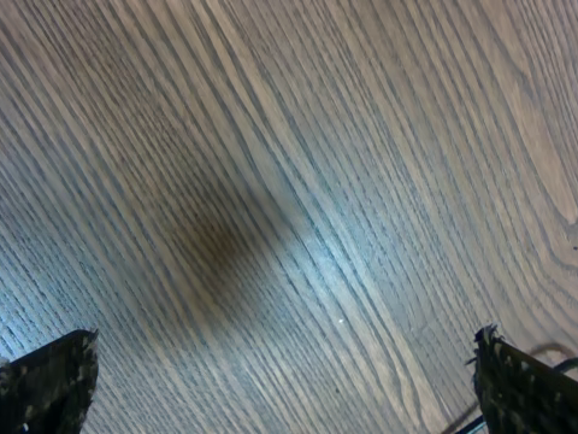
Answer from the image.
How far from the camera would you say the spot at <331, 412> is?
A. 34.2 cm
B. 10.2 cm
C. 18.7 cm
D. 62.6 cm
C
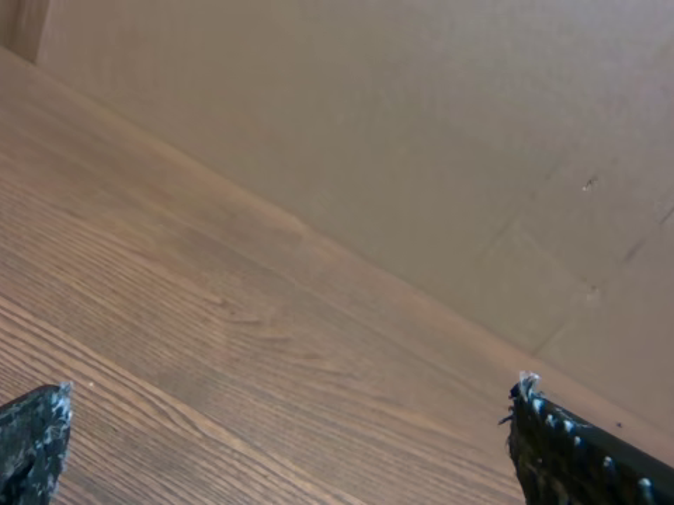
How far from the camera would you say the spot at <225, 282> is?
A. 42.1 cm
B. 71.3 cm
A
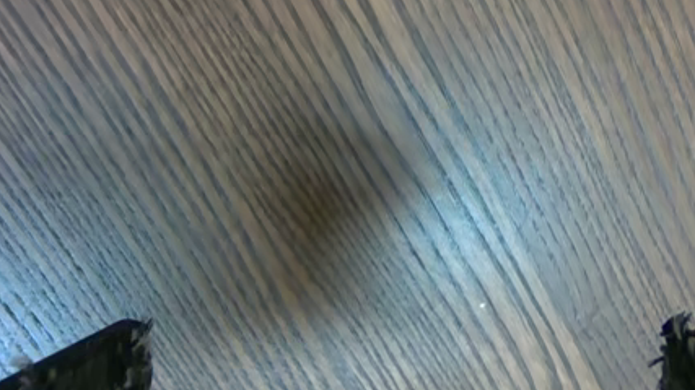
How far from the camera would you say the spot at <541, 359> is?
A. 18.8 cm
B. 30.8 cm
A
